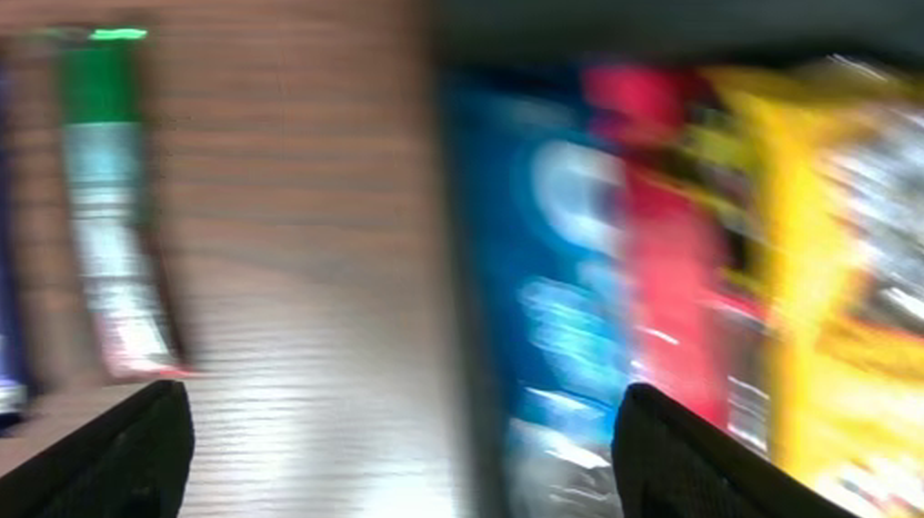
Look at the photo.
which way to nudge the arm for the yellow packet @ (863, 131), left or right right
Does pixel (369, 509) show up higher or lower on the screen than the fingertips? lower
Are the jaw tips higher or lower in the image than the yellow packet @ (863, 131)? lower
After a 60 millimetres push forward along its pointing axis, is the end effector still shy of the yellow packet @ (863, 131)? yes
